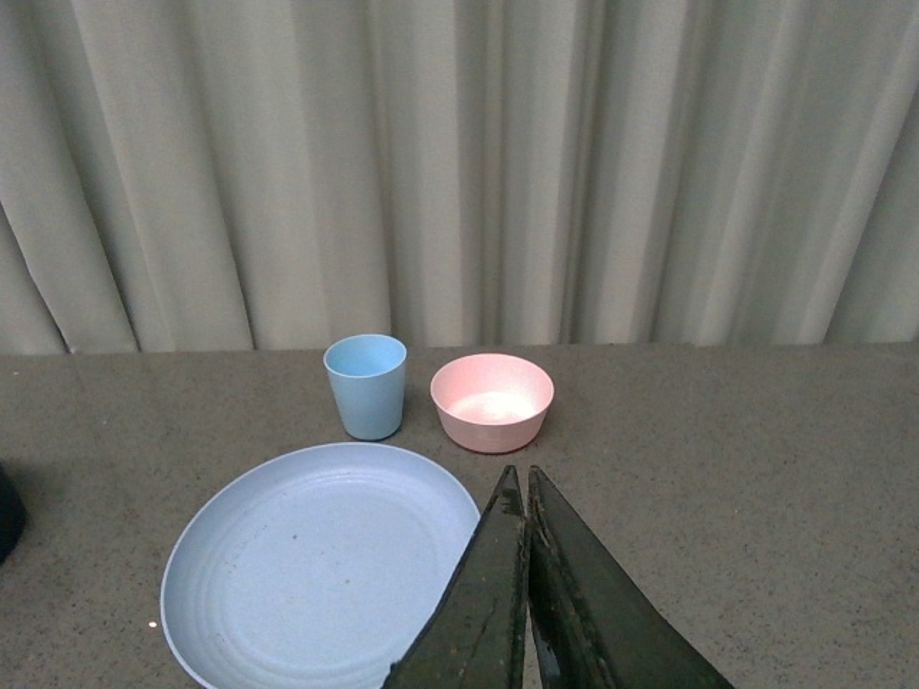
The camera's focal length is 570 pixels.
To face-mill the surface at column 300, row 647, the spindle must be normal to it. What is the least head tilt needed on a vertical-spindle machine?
~5°
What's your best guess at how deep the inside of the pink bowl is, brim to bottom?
~4 cm
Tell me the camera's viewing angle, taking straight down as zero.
~61°
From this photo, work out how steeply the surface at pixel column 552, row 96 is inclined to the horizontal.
~86°
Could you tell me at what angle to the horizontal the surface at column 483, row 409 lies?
~13°
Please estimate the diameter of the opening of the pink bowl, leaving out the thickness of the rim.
~11 cm
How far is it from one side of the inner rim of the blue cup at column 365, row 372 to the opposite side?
~7 cm
